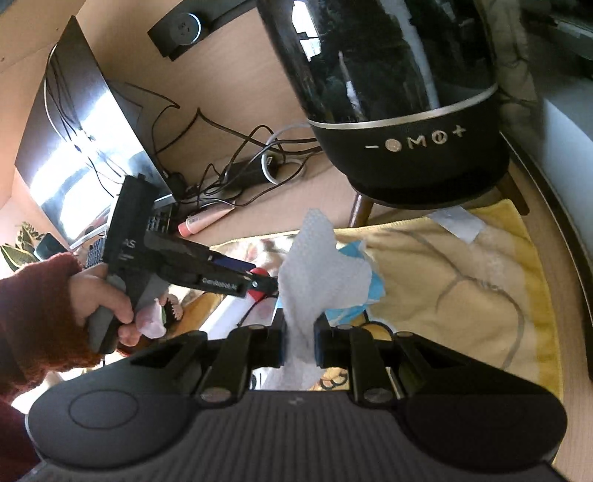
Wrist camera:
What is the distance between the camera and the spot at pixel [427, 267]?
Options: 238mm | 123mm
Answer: 238mm
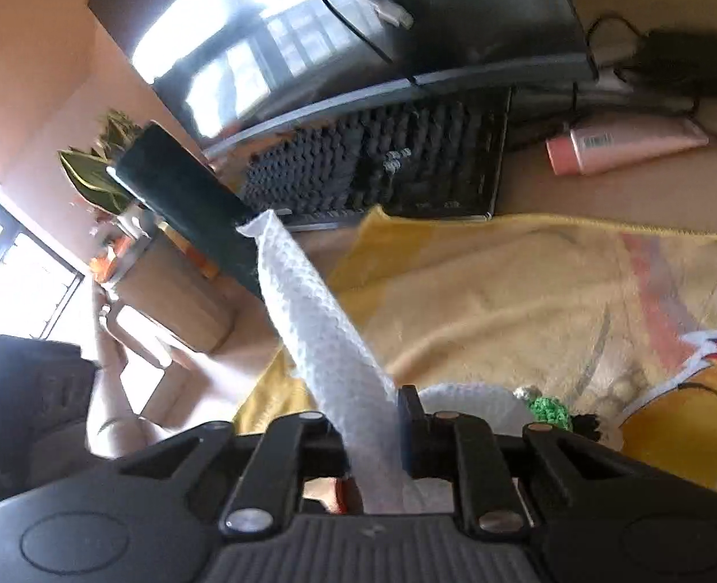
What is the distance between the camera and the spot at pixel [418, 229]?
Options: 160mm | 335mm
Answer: 335mm
